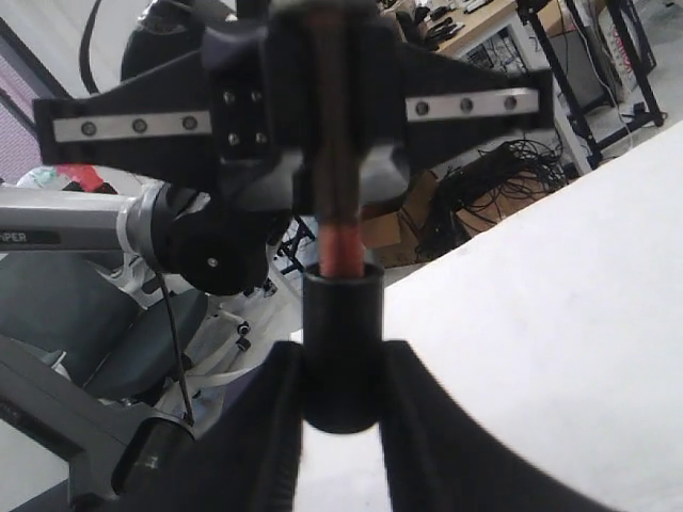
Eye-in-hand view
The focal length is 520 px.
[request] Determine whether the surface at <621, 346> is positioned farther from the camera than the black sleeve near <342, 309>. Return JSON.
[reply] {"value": true}
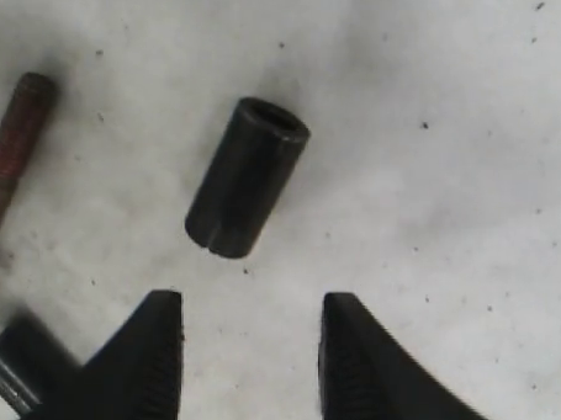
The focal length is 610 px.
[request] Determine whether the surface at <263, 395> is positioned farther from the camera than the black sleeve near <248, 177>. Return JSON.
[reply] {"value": true}
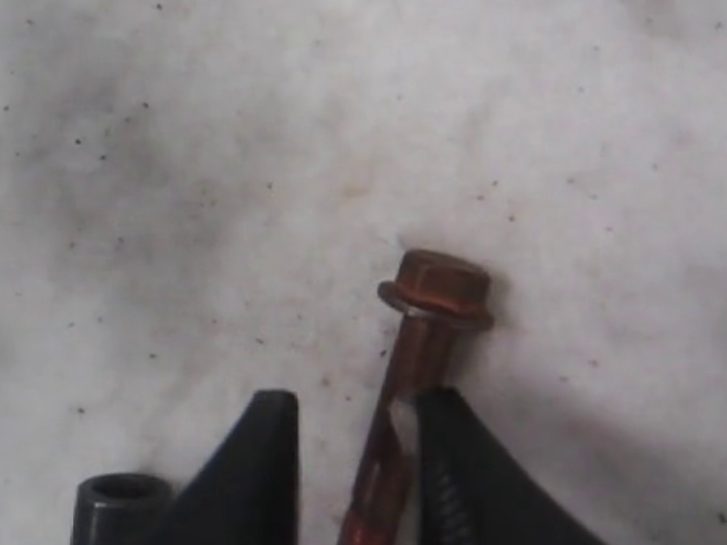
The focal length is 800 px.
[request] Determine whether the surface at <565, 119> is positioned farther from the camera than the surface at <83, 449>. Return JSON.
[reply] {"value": false}
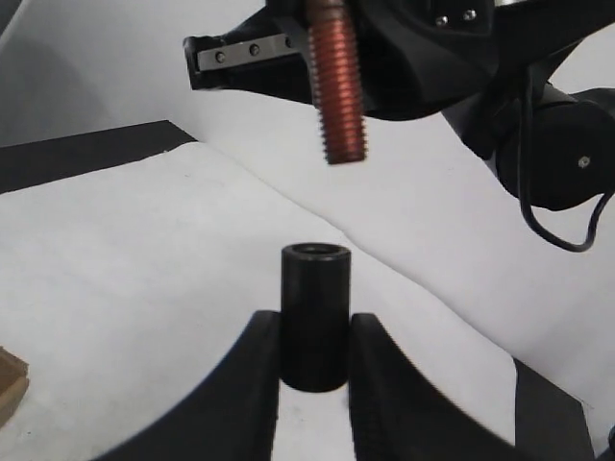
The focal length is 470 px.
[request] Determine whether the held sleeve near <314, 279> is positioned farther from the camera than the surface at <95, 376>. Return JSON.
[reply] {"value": false}
